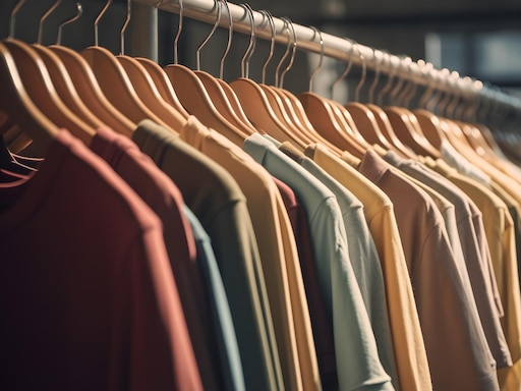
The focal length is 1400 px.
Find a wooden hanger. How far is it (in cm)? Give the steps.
Location: (262, 103)
Opposite edges: (229, 13), (281, 141)
Span in the image = sqrt((281 - 229)^2 + (141 - 13)^2) = 138 px
Real span ≈ 18.3 cm
Distance from the camera = focal length * real span / span in the image = 1400 * 18.3 / 138 = 185.7 cm
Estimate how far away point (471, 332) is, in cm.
178.3
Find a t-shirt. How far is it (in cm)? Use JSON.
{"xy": [438, 294], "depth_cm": 179.2}
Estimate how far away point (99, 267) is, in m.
1.360
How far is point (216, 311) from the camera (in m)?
1.412
